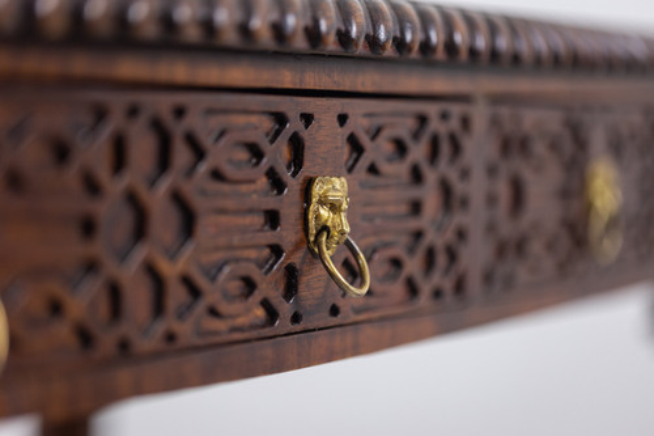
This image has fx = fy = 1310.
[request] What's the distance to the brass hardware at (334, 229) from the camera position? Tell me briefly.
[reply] Somewhere near 567 mm.
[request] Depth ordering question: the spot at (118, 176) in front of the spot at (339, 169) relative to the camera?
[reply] Yep.
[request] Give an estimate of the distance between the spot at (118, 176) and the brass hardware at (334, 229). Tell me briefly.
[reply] Approximately 107 mm.
